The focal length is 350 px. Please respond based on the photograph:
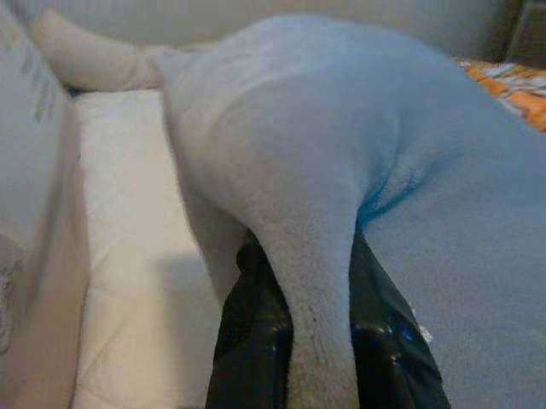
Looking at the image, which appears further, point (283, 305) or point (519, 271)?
point (519, 271)

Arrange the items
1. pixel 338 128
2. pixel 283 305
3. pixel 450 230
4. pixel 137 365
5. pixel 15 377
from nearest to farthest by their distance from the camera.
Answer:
pixel 283 305 → pixel 338 128 → pixel 450 230 → pixel 15 377 → pixel 137 365

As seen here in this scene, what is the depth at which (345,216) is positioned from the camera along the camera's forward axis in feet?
0.218

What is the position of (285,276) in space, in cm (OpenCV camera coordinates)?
(0.2, 1.2, 6.2)

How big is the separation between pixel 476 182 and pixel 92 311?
37.6 centimetres

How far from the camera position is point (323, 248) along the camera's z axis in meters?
0.062

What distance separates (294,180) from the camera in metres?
0.067

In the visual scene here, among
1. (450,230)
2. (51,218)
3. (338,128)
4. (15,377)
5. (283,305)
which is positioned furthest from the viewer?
(51,218)

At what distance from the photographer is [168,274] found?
40.8cm

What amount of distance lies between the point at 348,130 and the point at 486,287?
0.189 ft

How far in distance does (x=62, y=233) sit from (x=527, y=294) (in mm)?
455

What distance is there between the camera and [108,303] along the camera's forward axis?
37.2 centimetres

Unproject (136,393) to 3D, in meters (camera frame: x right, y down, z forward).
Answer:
(-0.118, 0.158, 0.298)

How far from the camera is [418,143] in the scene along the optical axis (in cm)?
11.2

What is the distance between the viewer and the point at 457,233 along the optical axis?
10.6 centimetres

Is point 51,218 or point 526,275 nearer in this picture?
point 526,275

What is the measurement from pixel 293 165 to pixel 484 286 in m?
0.066

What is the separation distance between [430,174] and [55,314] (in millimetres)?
340

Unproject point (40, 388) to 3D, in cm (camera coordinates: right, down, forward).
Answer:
(-17.4, 13.5, 26.1)

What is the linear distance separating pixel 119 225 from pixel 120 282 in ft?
0.380

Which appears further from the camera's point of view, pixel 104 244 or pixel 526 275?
pixel 104 244

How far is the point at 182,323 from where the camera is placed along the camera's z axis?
354 mm

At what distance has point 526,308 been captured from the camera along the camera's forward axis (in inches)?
3.60
